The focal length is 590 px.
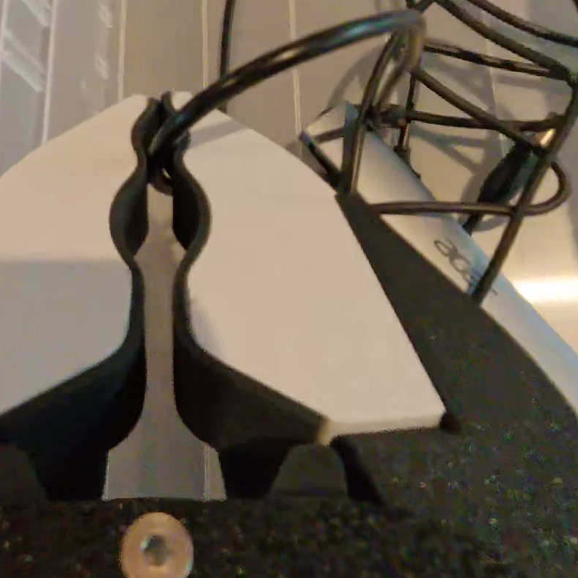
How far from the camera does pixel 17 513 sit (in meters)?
0.053

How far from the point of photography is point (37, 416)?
0.064 m

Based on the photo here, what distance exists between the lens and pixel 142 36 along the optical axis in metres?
0.221

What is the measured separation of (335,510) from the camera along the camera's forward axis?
0.059 metres

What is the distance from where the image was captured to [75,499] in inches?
7.82

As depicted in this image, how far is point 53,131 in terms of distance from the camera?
0.176 metres

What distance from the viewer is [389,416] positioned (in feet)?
0.235

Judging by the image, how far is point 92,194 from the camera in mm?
89

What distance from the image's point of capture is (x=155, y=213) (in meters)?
0.217
